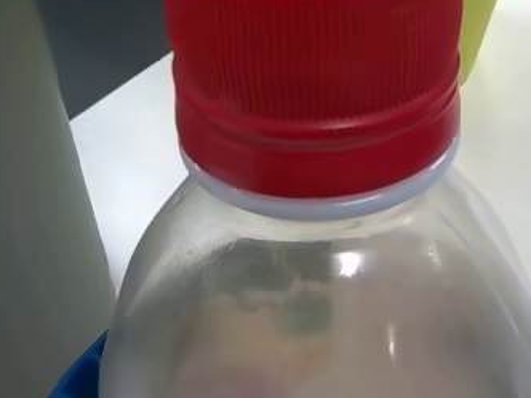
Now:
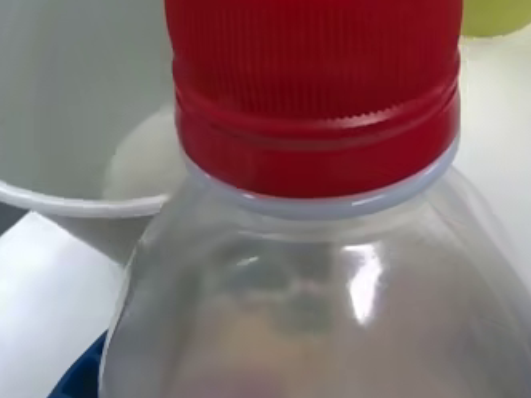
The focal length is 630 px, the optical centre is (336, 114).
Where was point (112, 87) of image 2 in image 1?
out of view
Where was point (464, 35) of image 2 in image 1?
hidden
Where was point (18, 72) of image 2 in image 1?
out of view
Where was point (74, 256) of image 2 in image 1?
out of view
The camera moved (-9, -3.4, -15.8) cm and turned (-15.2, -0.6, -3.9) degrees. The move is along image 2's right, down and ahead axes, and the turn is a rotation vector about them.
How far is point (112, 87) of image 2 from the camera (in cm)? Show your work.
Same point in image 1: out of view, so can't triangulate
Estimated depth ≈ 43.0 cm
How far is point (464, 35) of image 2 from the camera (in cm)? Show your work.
Same point in image 1: hidden, so can't triangulate
Estimated depth ≈ 55.0 cm
